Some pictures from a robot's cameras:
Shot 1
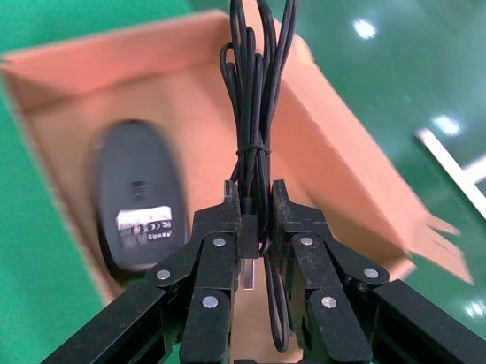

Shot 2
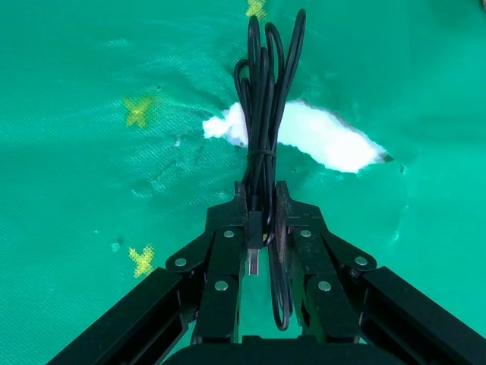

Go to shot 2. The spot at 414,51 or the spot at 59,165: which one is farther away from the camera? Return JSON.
{"value": "spot at 414,51"}
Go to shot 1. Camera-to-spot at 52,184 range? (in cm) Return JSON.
{"value_cm": 26.2}
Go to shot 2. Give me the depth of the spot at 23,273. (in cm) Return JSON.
{"value_cm": 15.4}
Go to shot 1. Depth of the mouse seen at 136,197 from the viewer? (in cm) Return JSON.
{"value_cm": 24.6}
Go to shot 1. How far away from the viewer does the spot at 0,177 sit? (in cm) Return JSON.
{"value_cm": 25.8}
